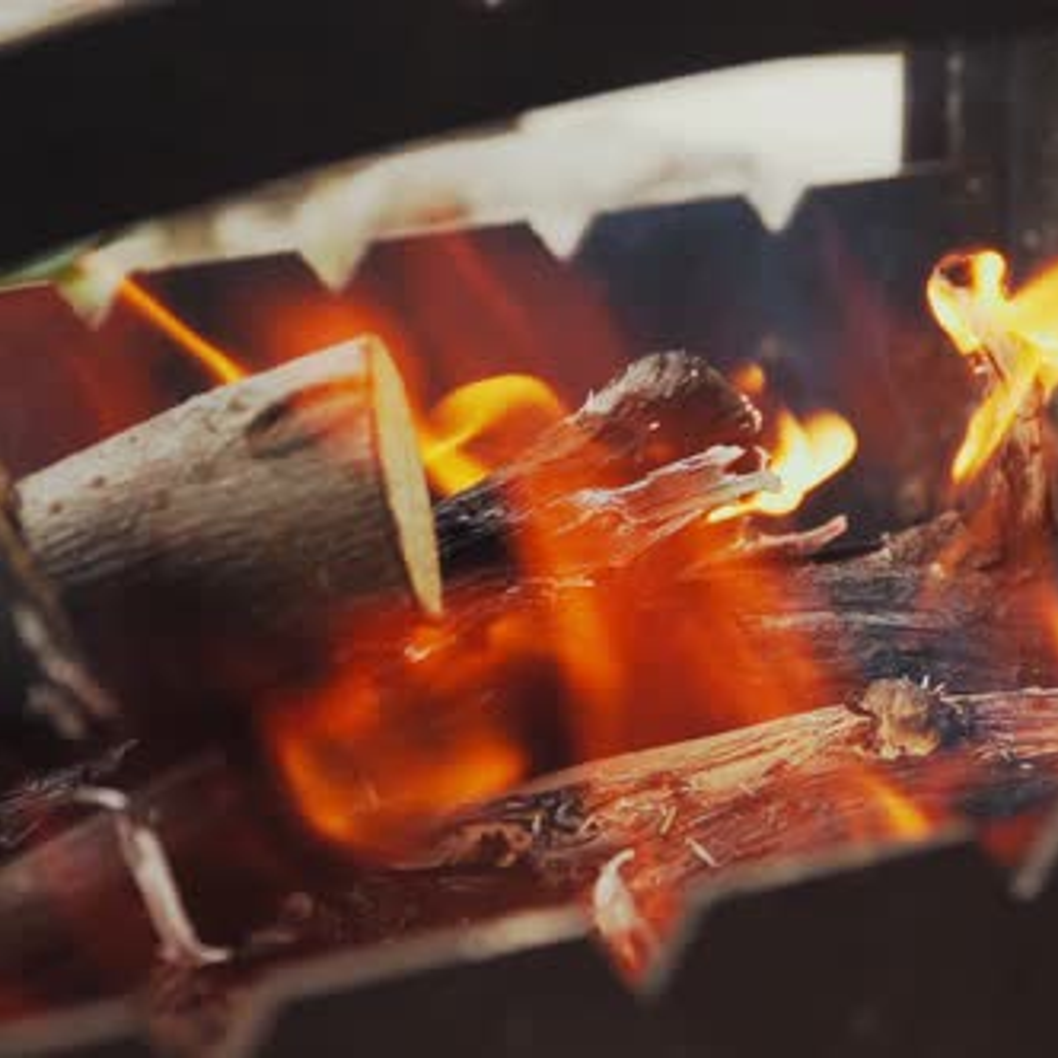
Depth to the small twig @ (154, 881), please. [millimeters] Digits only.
438
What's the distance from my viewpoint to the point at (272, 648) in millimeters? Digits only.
446
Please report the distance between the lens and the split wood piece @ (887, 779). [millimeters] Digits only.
494
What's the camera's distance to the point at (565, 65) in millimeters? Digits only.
389
